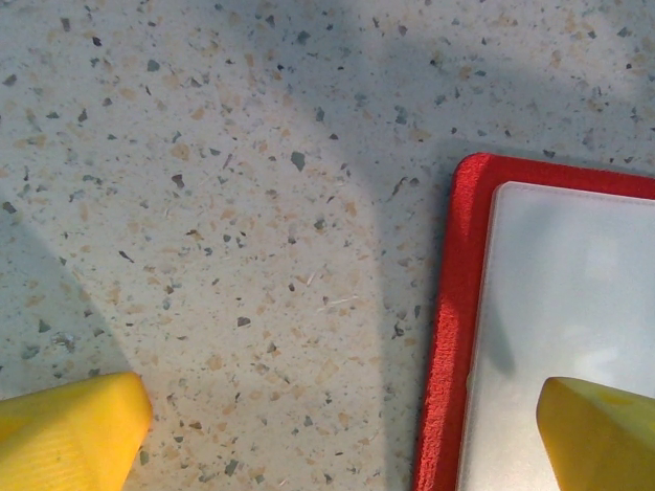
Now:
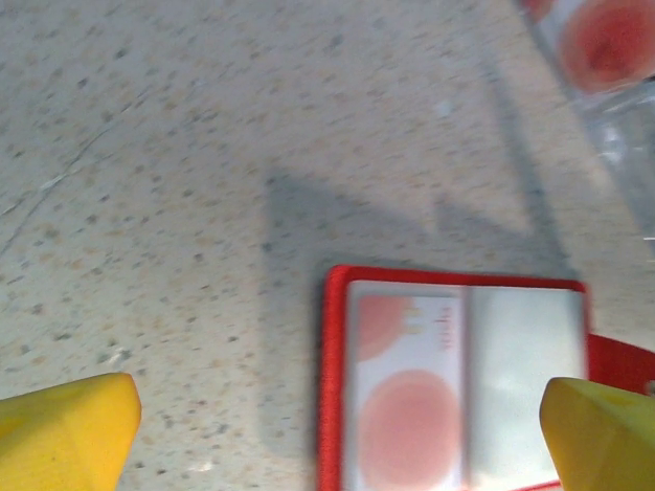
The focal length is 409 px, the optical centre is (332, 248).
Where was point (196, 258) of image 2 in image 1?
[173, 181]
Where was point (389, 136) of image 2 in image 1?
out of view
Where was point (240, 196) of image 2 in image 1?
[247, 66]
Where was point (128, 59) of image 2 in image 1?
out of view
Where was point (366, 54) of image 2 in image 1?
out of view
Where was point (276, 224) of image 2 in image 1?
[315, 117]
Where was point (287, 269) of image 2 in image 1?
[336, 199]
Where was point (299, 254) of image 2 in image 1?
[359, 172]
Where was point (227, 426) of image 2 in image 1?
[240, 464]
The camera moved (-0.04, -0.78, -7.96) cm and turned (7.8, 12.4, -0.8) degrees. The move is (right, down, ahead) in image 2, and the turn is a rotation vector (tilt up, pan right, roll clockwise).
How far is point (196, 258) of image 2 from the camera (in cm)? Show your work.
In image 1: (173, 181)
Lens distortion: small
Without the rotation = (173, 181) rotated by (-7.8, -12.4, 0.8) degrees = (64, 230)
Disparity in x = 64 - 196 = -132 px
Pixels from centre = 64 - 332 = -268 px
Depth = (focal length * move right - pixels from centre * move ahead) / disparity = (409 * (-0.04) - (-268) * (-7.96)) / (-132) = (-16.36 - 2133.28) / (-132) = -2149.64 / (-132) = 16.3 cm
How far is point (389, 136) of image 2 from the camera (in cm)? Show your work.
In image 1: out of view, so can't triangulate
Depth by eye ≈ 19.8 cm
